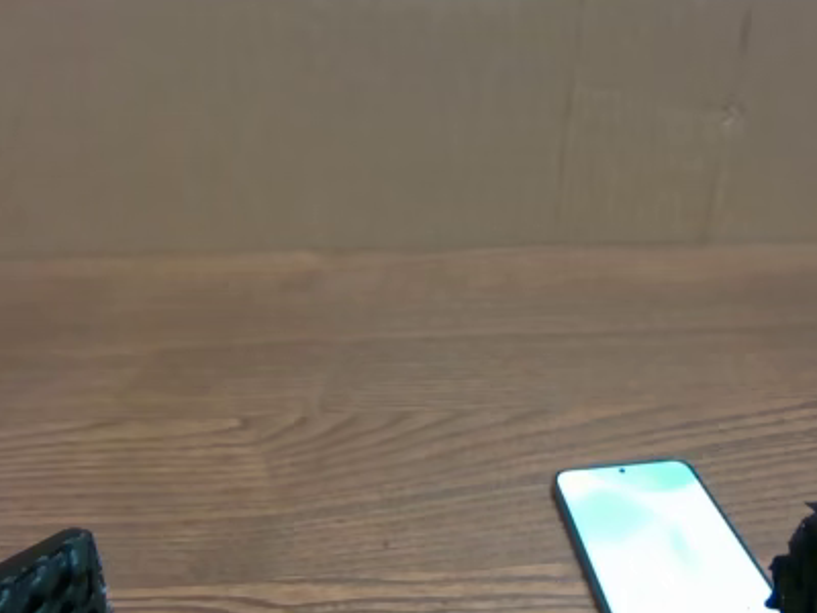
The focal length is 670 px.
**Question:** Need the left-right offset of the phone at x=673, y=571 wrt the fingertips.
**Answer:** right 0.111 m

**Question:** how far forward along the approach axis is the phone at x=673, y=571 relative to the finger tips
**Answer:** 0.149 m

